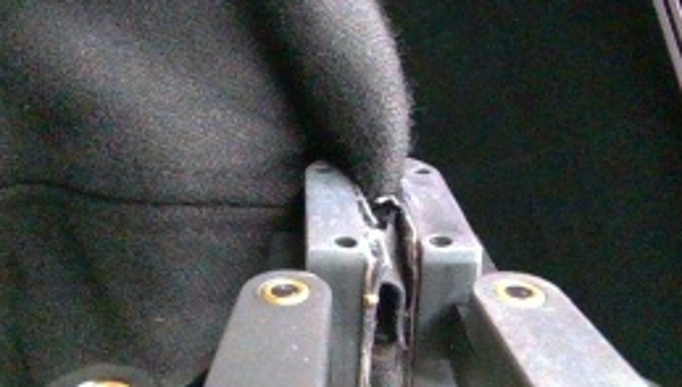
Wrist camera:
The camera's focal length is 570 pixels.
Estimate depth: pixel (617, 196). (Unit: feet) 4.2
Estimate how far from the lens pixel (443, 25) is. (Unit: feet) 4.8
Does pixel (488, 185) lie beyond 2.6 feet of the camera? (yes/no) yes
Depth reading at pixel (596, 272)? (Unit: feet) 4.3
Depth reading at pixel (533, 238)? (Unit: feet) 4.5
